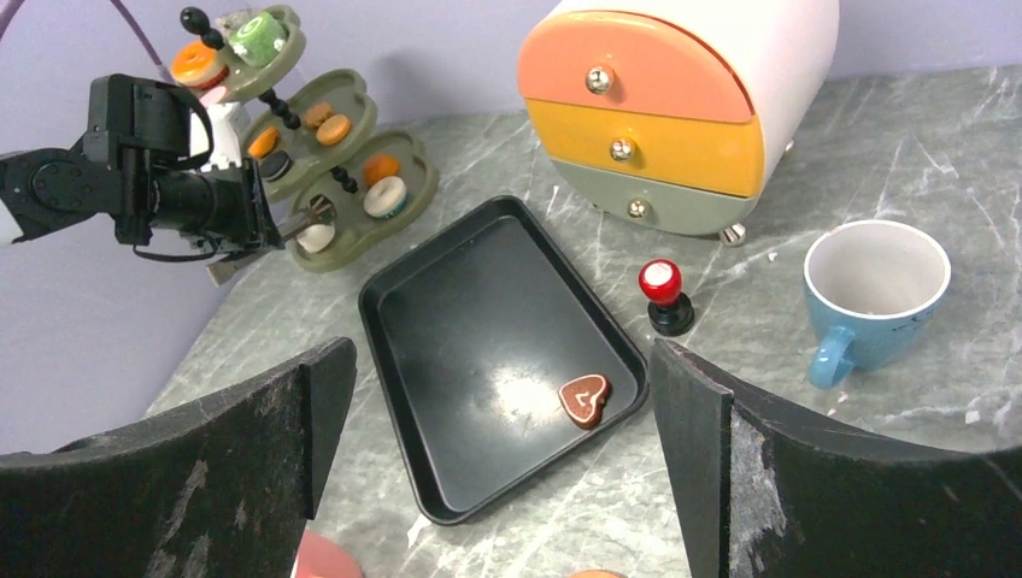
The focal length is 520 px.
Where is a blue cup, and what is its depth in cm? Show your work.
Location: (877, 265)
Edge pixels: (874, 219), (881, 365)
Size in the image = √((881 - 874)² + (365 - 219)²) = 146 px
Physical size ≈ 10.6 cm
Depth = focal length · physical size / size in the image = 520 · 10.6 / 146 = 37.8 cm
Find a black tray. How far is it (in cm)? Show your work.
Location: (487, 322)
Edge pixels: (390, 414), (589, 289)
Size in the image = √((589 - 390)² + (414 - 289)²) = 235 px
Physical size ≈ 24.1 cm
Depth = focal length · physical size / size in the image = 520 · 24.1 / 235 = 53.3 cm
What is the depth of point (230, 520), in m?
0.086
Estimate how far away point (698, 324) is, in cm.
48.5
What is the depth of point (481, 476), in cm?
48.1
